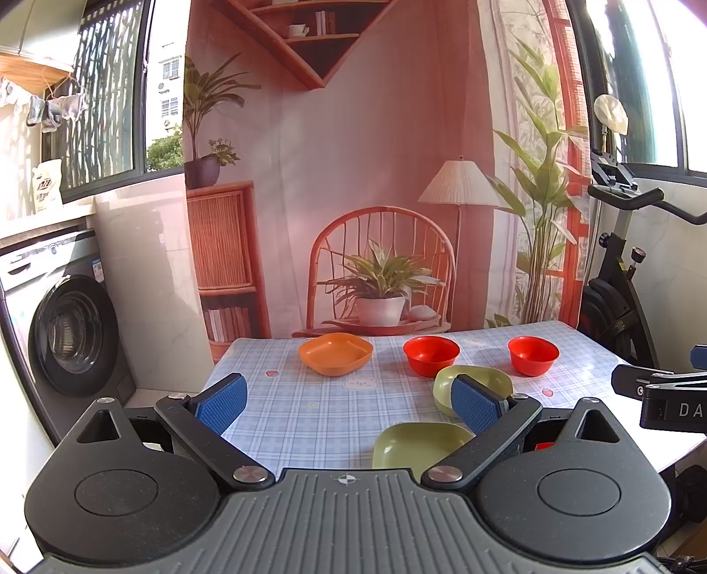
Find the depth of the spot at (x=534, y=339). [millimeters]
648mm
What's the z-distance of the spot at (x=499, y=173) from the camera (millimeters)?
806mm
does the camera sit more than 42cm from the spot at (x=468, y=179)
yes
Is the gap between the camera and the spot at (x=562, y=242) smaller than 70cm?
no
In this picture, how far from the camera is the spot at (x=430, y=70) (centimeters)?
70.9cm
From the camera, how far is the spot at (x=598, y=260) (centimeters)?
97.5cm
